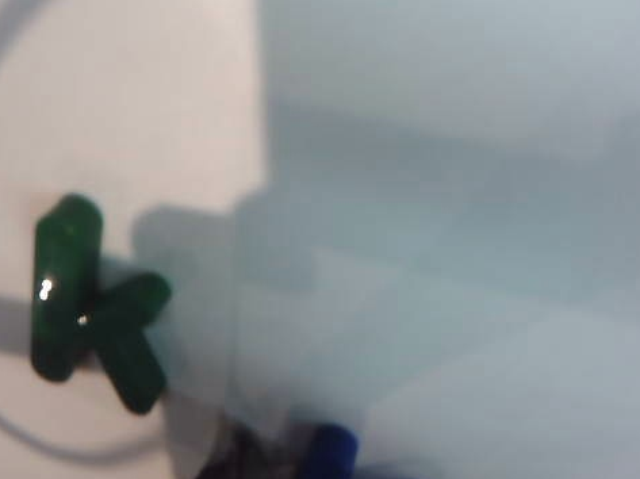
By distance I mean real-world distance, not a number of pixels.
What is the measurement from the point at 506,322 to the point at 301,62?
41mm

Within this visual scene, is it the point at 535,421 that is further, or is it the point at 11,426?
the point at 11,426

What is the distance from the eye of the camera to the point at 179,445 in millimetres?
108

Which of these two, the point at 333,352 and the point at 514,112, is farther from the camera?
the point at 333,352

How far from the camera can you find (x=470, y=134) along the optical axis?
0.219 feet

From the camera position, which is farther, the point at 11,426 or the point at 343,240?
the point at 11,426

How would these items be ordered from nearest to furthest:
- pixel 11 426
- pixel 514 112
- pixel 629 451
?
pixel 514 112 → pixel 629 451 → pixel 11 426

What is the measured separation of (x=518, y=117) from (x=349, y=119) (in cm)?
1.8

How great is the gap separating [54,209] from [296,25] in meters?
0.044

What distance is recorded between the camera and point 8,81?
7.5cm

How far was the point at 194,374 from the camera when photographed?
9.7cm

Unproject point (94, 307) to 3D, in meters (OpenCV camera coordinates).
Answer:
(-0.033, 0.010, 0.089)

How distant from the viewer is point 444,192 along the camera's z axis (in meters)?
0.071

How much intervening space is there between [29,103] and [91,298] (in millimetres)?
29

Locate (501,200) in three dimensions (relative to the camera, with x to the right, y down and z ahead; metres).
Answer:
(0.021, -0.004, 0.071)

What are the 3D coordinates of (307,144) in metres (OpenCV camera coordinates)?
(-0.001, -0.011, 0.071)

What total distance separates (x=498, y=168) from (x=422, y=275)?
0.67 inches

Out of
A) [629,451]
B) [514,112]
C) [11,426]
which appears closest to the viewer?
[514,112]

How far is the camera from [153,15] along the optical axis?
0.067m

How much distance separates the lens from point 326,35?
64mm

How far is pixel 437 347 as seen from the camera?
0.275 feet

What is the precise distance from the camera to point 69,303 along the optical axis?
3.48 inches
